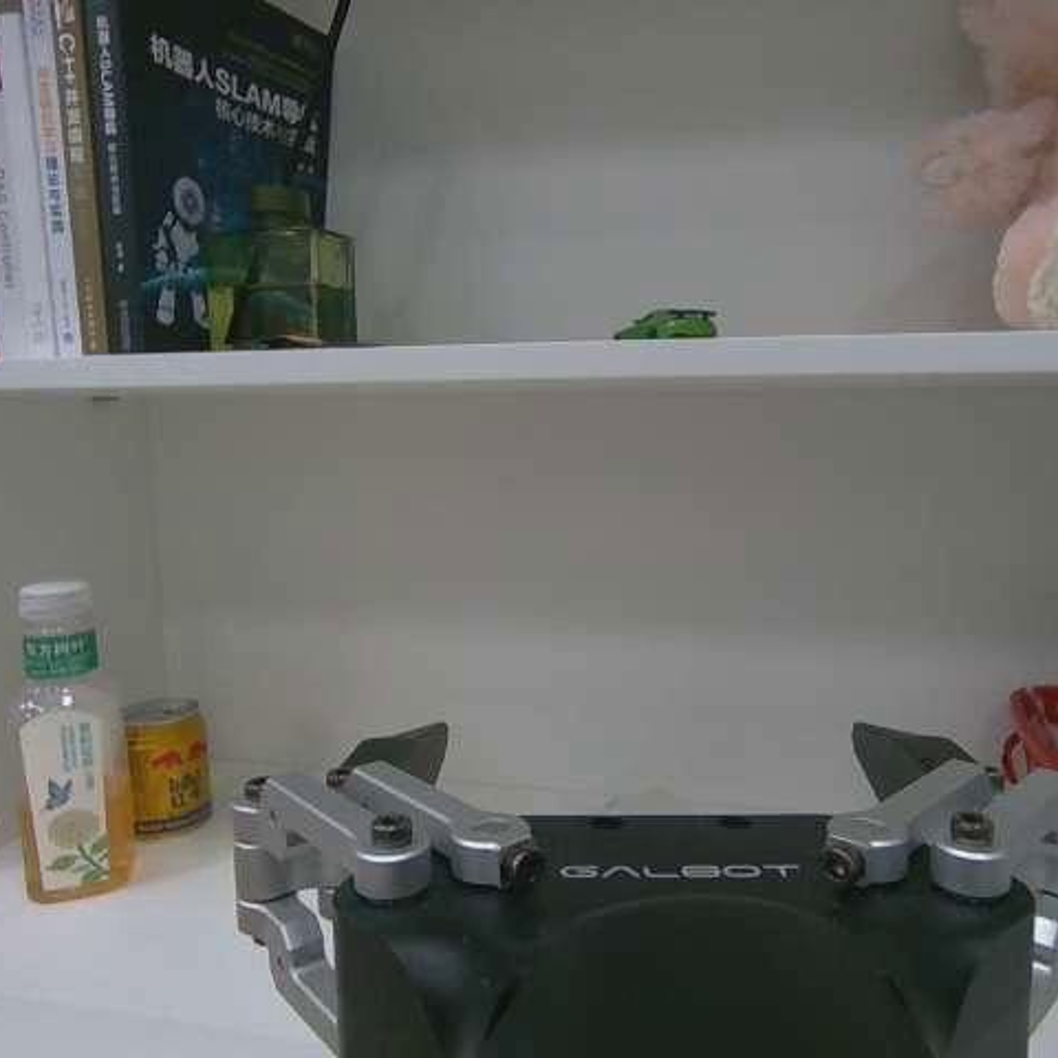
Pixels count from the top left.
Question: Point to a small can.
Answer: <168, 763>

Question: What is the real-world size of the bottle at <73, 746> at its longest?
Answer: About 20.6cm

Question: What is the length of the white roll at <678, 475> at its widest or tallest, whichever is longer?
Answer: Not visible

